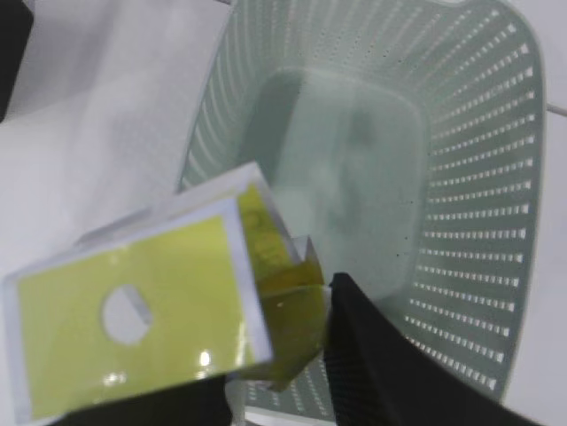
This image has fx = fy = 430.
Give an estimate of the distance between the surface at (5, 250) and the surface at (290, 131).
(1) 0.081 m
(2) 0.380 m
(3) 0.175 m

(3) 0.175 m

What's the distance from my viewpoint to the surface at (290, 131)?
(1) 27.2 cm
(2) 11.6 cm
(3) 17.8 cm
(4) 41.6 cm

(1) 27.2 cm

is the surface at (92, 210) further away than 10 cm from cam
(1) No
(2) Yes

(2) Yes

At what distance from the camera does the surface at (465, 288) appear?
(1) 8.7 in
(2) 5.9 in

(1) 8.7 in

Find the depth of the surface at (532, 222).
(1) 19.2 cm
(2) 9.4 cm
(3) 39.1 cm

(1) 19.2 cm

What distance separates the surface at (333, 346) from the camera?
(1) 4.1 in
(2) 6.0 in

(1) 4.1 in

